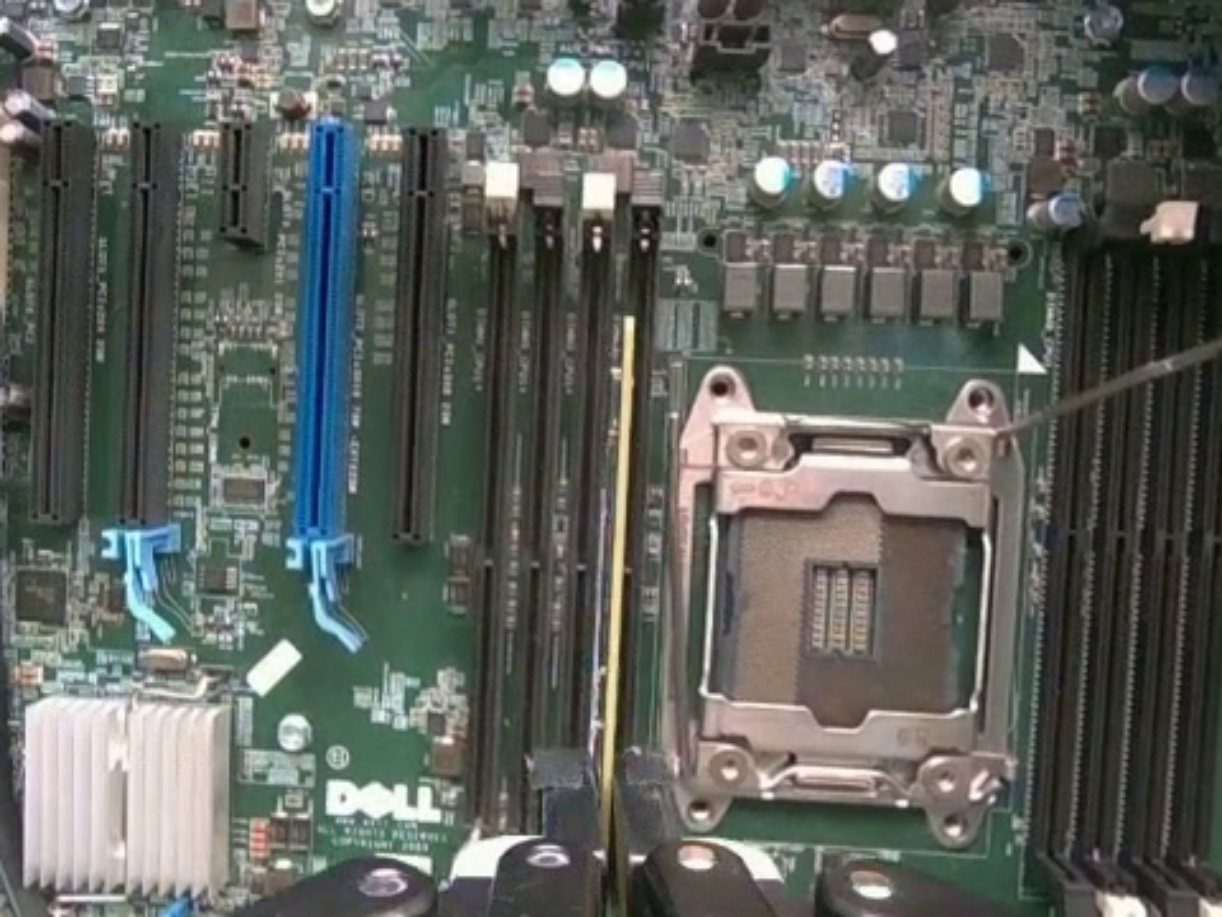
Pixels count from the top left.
If the CPU socket were mistakenly moved to exactly where the finned silver heatsink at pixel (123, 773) is, would it shift to the right or left? Left
To stack the finned silver heatsink on top of the CPU socket, which way across the picture must the finned silver heatsink be moved, left or right? Right
